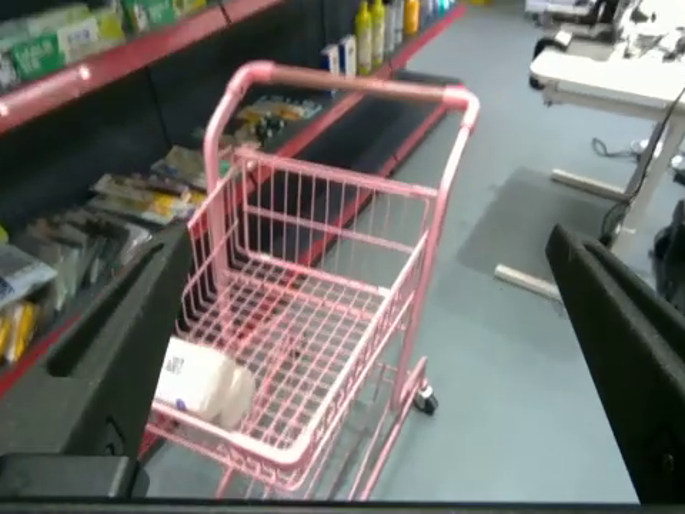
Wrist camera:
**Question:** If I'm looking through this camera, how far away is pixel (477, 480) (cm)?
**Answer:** approx. 113.1 cm

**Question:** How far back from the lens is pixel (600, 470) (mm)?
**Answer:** approx. 1136 mm

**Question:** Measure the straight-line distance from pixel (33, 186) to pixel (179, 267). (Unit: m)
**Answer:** approx. 1.151 m

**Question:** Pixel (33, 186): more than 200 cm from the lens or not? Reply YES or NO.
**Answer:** NO

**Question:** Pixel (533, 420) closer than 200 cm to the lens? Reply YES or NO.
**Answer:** YES

